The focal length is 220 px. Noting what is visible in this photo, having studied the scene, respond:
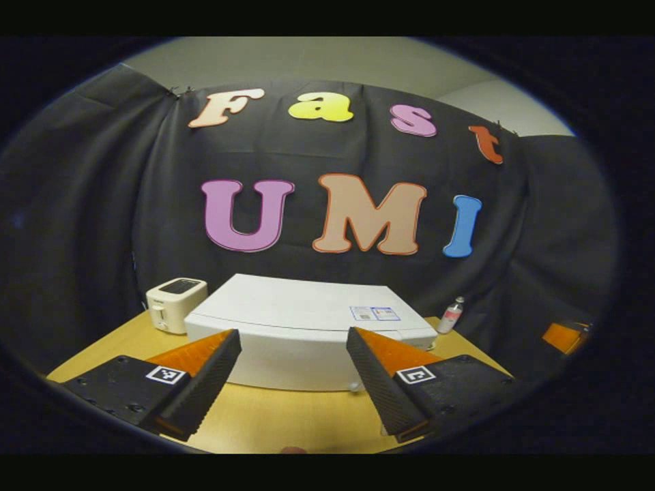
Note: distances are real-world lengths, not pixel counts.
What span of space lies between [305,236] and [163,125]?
0.795 m

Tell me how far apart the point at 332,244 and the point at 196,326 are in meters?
0.477

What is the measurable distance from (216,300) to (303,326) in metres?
0.168

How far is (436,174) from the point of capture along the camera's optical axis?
2.155 feet

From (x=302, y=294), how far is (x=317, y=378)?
199 mm

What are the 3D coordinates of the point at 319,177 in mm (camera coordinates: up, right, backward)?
(236, -19, -639)

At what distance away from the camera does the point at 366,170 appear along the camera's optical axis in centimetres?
65.9

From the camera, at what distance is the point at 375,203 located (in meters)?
0.665

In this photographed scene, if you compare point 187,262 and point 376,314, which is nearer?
point 376,314

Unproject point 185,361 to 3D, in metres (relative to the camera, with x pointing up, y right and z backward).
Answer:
(-0.068, -0.069, -0.078)

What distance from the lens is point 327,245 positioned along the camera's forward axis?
66.0cm

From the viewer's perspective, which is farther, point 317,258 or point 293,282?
point 317,258

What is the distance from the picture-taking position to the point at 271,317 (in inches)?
12.57

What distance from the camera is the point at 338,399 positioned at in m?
0.319

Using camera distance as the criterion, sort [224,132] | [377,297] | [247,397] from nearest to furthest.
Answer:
[247,397] → [377,297] → [224,132]

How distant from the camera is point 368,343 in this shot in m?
0.120

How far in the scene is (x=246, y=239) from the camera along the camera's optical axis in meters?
0.646

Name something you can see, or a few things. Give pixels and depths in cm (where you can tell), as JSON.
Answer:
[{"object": "white microwave", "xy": [307, 327], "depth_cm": 30.7}, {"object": "cream toaster", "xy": [175, 303], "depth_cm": 44.4}, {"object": "wooden table", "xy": [266, 420]}]
